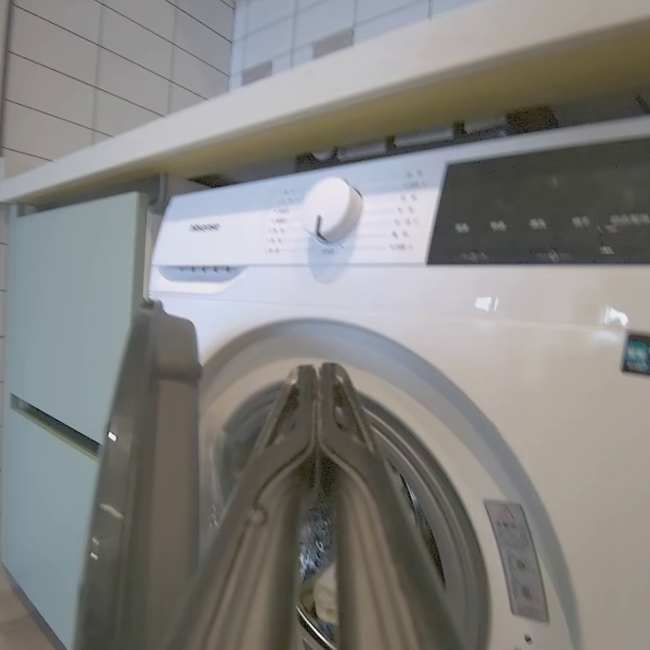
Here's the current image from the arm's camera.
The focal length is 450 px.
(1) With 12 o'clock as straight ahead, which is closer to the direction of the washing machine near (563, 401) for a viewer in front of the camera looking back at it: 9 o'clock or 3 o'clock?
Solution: 9 o'clock
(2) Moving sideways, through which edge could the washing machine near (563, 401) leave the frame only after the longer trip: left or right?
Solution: left
